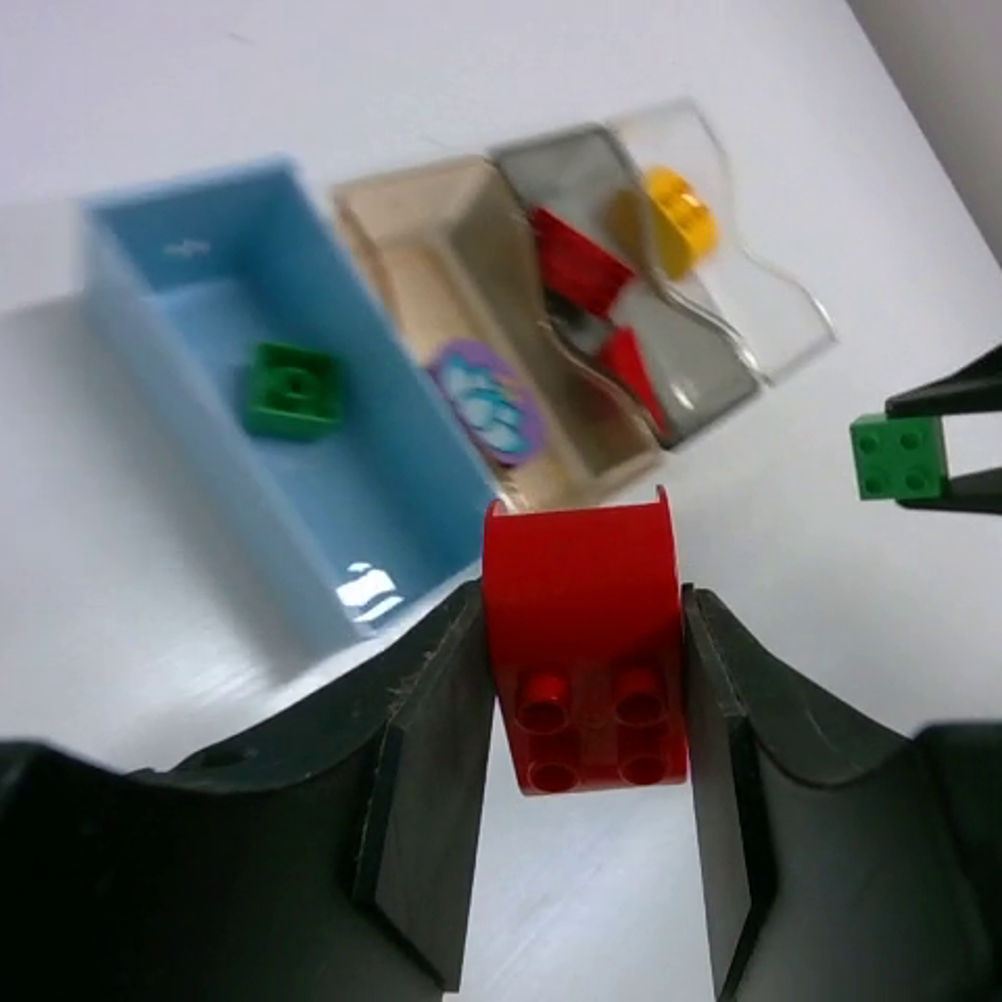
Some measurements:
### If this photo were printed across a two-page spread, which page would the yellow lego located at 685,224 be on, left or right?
right

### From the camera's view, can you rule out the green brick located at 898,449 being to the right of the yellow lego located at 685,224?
no

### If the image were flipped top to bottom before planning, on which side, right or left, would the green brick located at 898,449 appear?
right

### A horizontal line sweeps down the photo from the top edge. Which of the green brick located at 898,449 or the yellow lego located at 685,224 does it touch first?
the yellow lego

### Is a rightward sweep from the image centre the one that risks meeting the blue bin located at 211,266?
no

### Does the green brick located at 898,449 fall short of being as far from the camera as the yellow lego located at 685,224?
yes

